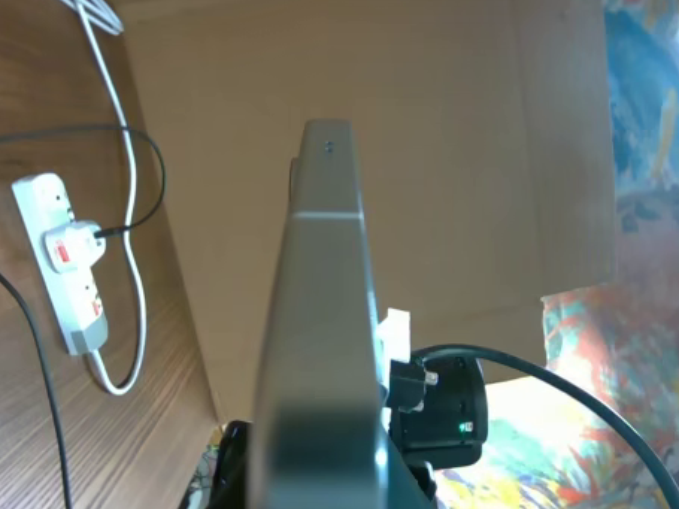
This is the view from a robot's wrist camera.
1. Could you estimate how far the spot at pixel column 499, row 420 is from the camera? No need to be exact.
2.50 meters.
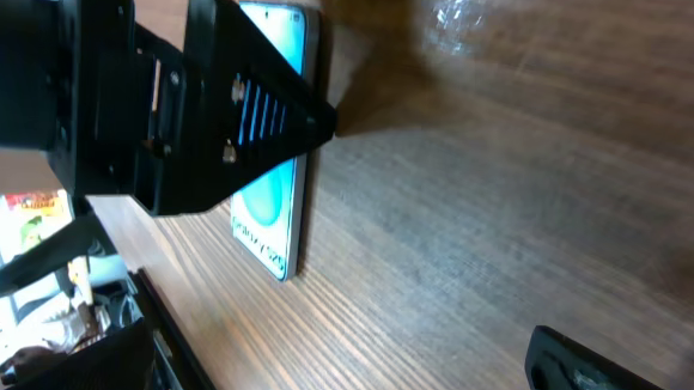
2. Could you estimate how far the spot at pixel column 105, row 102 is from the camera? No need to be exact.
0.11 meters.
